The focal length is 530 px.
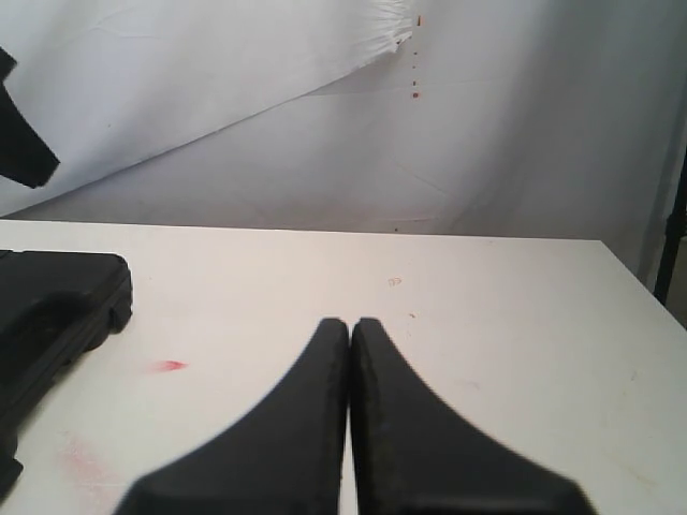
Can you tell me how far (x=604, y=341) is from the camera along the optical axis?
1.634 ft

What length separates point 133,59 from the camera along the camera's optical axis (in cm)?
91.5

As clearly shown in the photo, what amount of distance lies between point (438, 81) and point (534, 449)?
2.255 feet

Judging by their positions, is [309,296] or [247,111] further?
[247,111]

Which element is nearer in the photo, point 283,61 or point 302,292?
point 302,292

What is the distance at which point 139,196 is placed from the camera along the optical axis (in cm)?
101.5

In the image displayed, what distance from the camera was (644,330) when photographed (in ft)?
1.691

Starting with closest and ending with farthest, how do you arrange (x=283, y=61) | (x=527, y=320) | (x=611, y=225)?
(x=527, y=320) → (x=283, y=61) → (x=611, y=225)

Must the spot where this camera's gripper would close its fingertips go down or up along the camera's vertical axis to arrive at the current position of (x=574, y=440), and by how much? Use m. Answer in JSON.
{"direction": "down", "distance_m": 0.114}

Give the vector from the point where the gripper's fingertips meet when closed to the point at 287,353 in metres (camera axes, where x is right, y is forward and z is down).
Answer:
(-0.051, 0.353, 0.071)

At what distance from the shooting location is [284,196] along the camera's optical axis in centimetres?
100.7

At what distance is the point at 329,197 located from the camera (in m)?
1.006

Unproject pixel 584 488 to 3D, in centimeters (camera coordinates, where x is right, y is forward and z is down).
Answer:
(15.8, 34.9, 16.5)

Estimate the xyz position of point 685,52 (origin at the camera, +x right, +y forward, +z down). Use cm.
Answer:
(57.0, 88.7, -30.7)

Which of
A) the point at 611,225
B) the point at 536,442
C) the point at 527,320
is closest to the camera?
the point at 536,442

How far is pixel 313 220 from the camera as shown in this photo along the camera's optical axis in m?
1.025

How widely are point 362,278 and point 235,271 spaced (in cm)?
14.6

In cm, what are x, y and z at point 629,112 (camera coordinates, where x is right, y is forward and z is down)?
(49.9, 93.0, -21.7)

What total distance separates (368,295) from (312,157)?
46.8cm

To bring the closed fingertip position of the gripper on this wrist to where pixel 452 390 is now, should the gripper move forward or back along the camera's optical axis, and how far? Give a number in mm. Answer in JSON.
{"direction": "forward", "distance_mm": 313}

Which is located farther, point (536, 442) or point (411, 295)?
point (411, 295)

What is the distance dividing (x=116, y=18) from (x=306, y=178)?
413mm

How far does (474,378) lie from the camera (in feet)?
1.463

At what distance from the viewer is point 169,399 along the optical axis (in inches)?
16.47

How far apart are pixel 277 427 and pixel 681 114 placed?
106.9 centimetres

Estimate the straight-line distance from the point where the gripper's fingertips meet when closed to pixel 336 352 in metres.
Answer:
0.026

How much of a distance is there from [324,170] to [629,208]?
0.576 meters
